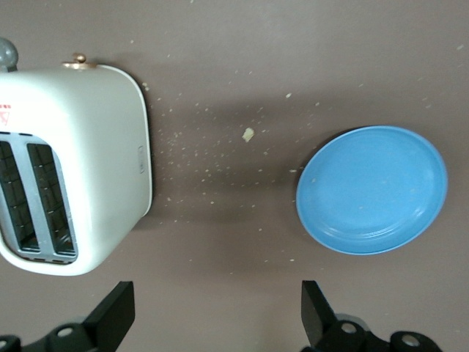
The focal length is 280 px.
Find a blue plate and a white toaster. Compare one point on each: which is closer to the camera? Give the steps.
Blue plate: pixel (372, 189), depth: about 40.8 cm
White toaster: pixel (74, 169), depth: about 26.8 cm
Comparison: 26.8 < 40.8
Closer: white toaster
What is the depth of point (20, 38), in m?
0.38
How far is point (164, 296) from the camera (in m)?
0.54
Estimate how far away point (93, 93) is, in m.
0.30
